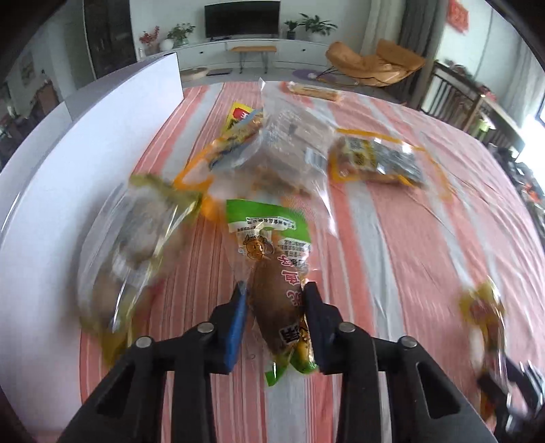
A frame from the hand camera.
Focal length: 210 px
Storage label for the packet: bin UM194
Query: Answer this for the image: the spot at pixel (211, 267) closer to the camera than the green-topped sausage pack at (273, 273)? Return a boolean.
Result: False
Query: What depth would a depth sensor at the camera report for the spot at pixel (103, 183)? Roughly is fine. Reply in plain English.
Result: The spot at pixel (103, 183) lies at roughly 6 inches from the camera.
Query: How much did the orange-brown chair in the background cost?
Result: I can't tell the chair's price from the photo.
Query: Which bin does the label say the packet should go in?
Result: The label says it should go in bin UM194.
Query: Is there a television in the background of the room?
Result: Yes, there is.
Query: Now find how far the green-topped sausage pack at (273, 273) is from the spot at pixel (379, 228). Roughly is fine. Reply in plain English.
Result: distance from the spot at pixel (379, 228) to the green-topped sausage pack at (273, 273) is roughly 4 inches
Query: Depth estimate for the spot at pixel (340, 332), please. Roughly is fine. Reply in plain English.
Result: The distance between the lens and the spot at pixel (340, 332) is 3 inches.
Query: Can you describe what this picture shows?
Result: Black gripper fingers reach for a green and brown food packet on a striped tablecloth, with other packets nearby and a living room behind.
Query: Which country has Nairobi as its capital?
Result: Nairobi is the capital of Kenya.
